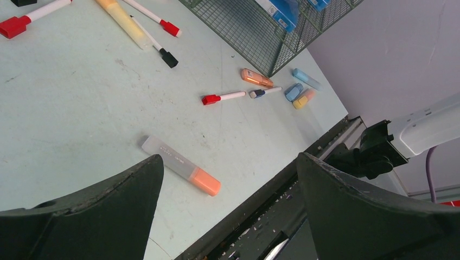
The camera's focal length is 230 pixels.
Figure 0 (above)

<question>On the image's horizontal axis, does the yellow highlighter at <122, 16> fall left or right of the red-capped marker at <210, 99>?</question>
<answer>left</answer>
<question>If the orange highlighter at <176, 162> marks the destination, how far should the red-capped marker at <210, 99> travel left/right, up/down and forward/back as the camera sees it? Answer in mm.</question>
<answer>37 left, then 93 down, then 84 back</answer>
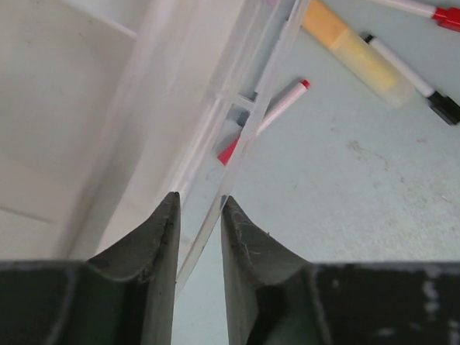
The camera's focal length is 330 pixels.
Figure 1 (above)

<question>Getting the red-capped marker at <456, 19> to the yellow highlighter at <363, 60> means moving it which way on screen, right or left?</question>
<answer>left</answer>
